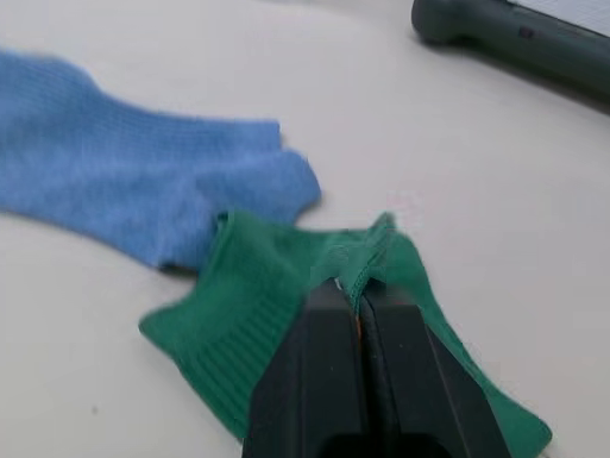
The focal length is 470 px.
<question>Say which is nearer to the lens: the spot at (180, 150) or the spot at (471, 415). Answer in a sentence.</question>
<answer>Between the spot at (471, 415) and the spot at (180, 150), the nearer to the camera turns out to be the spot at (471, 415).</answer>
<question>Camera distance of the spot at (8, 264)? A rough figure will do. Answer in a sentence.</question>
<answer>In camera coordinates, the spot at (8, 264) has a depth of 16 cm.</answer>
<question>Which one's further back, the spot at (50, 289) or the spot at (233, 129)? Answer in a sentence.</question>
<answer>When the spot at (50, 289) and the spot at (233, 129) are compared by camera distance, the farther is the spot at (233, 129).</answer>
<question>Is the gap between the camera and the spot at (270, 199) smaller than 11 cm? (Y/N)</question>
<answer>N.</answer>
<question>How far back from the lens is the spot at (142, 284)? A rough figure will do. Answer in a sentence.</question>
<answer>Along the camera's viewing axis, the spot at (142, 284) is 16 cm out.</answer>
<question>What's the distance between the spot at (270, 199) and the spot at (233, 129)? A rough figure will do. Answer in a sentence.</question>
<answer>As the crow flies, the spot at (270, 199) to the spot at (233, 129) is 5 cm.</answer>
